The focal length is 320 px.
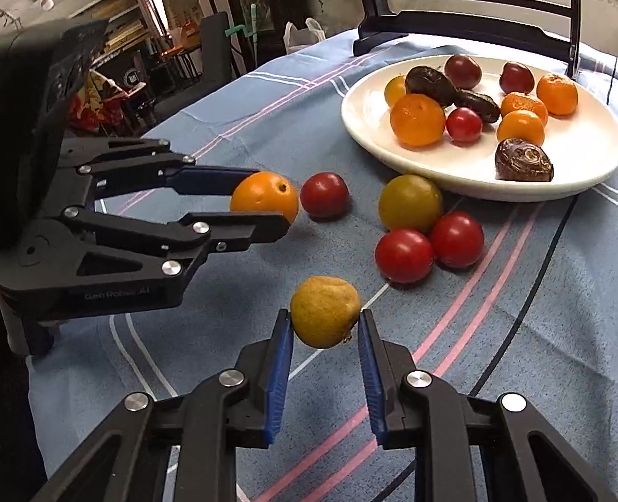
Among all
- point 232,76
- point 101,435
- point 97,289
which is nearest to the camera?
point 101,435

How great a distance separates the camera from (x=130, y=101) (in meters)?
2.908

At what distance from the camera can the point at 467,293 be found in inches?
6.01

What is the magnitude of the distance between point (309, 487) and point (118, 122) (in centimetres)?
306.5

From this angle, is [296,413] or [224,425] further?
[296,413]

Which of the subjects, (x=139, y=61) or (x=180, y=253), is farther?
(x=139, y=61)

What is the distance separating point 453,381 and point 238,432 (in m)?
0.104

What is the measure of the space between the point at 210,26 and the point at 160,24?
7.167 ft

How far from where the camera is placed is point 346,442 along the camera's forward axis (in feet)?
0.397

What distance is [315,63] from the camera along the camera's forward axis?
441 mm

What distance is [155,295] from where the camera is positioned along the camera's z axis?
112 millimetres

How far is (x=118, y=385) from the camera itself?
161mm

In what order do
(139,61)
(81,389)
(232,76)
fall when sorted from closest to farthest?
(81,389) → (232,76) → (139,61)

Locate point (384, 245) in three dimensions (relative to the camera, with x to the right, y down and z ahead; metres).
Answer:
(0.039, -0.003, 0.161)

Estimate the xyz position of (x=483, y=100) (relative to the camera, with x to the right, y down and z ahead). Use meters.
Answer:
(0.139, -0.121, 0.206)

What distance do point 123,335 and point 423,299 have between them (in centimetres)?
19.3

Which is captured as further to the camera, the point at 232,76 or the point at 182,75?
the point at 182,75

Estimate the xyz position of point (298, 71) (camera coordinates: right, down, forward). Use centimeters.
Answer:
(-1.8, -27.4, 43.0)

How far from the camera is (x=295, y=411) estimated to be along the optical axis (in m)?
0.136

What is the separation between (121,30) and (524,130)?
519.6 cm

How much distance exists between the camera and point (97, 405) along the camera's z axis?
0.497 ft

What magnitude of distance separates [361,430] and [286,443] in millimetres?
35

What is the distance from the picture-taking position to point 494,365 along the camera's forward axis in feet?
0.408
